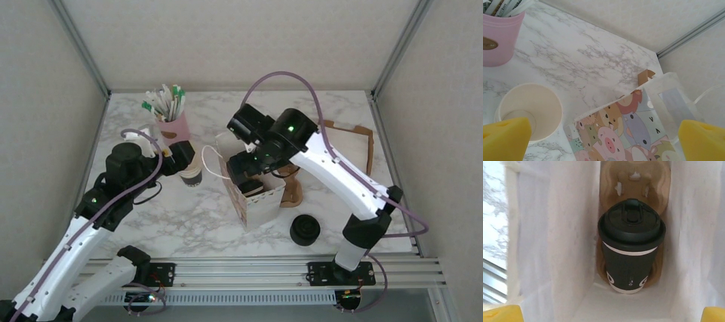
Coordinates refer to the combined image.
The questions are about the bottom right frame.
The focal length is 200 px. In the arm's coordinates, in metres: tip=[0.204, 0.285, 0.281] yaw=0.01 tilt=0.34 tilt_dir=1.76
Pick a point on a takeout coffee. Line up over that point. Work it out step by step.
Takeout coffee: pixel (628, 263)
Going straight down, the gripper lands at: (620, 258)
Offset right in the picture ≈ 0.011 m
Offset up in the picture ≈ -0.008 m
Picture right, in the arm's axes = (cos(yaw), sin(yaw)) = (cos(0.01), sin(0.01)) = (1.000, 0.010)
Picture up, in the arm's axes = (-sin(yaw), cos(yaw)) = (-0.010, 1.000)
Move = offset right × picture right + offset up × picture up = 0.011 × (1.000, 0.010) + (-0.008) × (-0.010, 1.000) = (0.011, -0.008) m
New position = tip + move = (0.204, 0.285) + (0.011, -0.008) = (0.215, 0.277) m
Length of the move = √(0.011² + (-0.008)²) = 0.014 m
Already lined up (within 0.02 m)? 0.014 < 0.02, so yes
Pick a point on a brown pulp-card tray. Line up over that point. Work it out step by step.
Brown pulp-card tray: pixel (635, 173)
Going straight down, the gripper lands at: (620, 258)
Offset right in the picture ≈ 0.023 m
Offset up in the picture ≈ 0.124 m
Picture right, in the arm's axes = (cos(yaw), sin(yaw)) = (cos(0.01), sin(0.01)) = (1.000, 0.010)
Picture up, in the arm's axes = (-sin(yaw), cos(yaw)) = (-0.010, 1.000)
Move = offset right × picture right + offset up × picture up = 0.023 × (1.000, 0.010) + 0.124 × (-0.010, 1.000) = (0.022, 0.124) m
New position = tip + move = (0.204, 0.285) + (0.022, 0.124) = (0.226, 0.409) m
Length of the move = √(0.022² + 0.124²) = 0.126 m
Already lined up (within 0.02 m)? 0.126 ≥ 0.02, so no
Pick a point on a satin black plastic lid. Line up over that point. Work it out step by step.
Satin black plastic lid: pixel (631, 226)
Going straight down, the gripper lands at: (620, 258)
Offset right in the picture ≈ 0.013 m
Offset up in the picture ≈ 0.040 m
Picture right, in the arm's axes = (cos(yaw), sin(yaw)) = (cos(0.01), sin(0.01)) = (1.000, 0.010)
Picture up, in the arm's axes = (-sin(yaw), cos(yaw)) = (-0.010, 1.000)
Move = offset right × picture right + offset up × picture up = 0.013 × (1.000, 0.010) + 0.040 × (-0.010, 1.000) = (0.013, 0.040) m
New position = tip + move = (0.204, 0.285) + (0.013, 0.040) = (0.217, 0.325) m
Length of the move = √(0.013² + 0.040²) = 0.042 m
Already lined up (within 0.02 m)? 0.042 ≥ 0.02, so no
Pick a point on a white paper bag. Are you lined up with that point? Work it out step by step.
White paper bag: pixel (551, 218)
Going straight down, the gripper lands at: (620, 258)
Offset right in the picture ≈ -0.053 m
Offset up in the picture ≈ 0.048 m
Picture right, in the arm's axes = (cos(yaw), sin(yaw)) = (cos(0.01), sin(0.01)) = (1.000, 0.010)
Picture up, in the arm's axes = (-sin(yaw), cos(yaw)) = (-0.010, 1.000)
Move = offset right × picture right + offset up × picture up = -0.053 × (1.000, 0.010) + 0.048 × (-0.010, 1.000) = (-0.053, 0.047) m
New position = tip + move = (0.204, 0.285) + (-0.053, 0.047) = (0.151, 0.332) m
Length of the move = √((-0.053)² + 0.047²) = 0.071 m
Lined up (within 0.02 m)? 0.071 ≥ 0.02, so no
